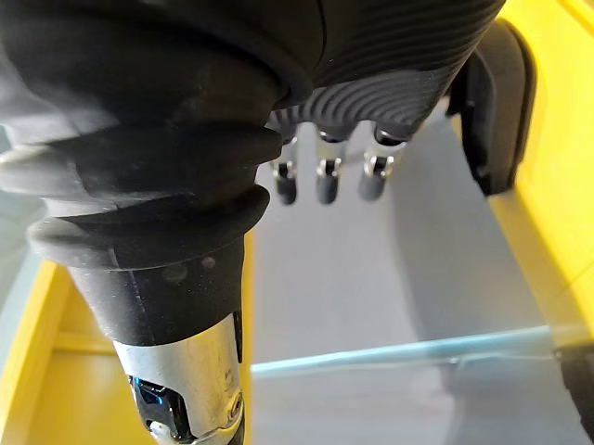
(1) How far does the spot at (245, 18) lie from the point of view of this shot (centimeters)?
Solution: about 4.5 cm
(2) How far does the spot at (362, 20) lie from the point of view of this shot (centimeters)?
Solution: about 6.2 cm
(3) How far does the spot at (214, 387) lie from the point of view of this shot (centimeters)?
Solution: about 8.8 cm
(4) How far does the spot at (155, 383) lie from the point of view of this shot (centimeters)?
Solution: about 7.9 cm
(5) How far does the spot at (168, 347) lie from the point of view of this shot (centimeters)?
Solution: about 7.4 cm
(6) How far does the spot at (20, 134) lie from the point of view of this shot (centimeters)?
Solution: about 4.6 cm
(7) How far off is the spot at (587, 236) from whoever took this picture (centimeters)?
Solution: about 24.3 cm
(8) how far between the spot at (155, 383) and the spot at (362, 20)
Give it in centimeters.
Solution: about 10.6 cm
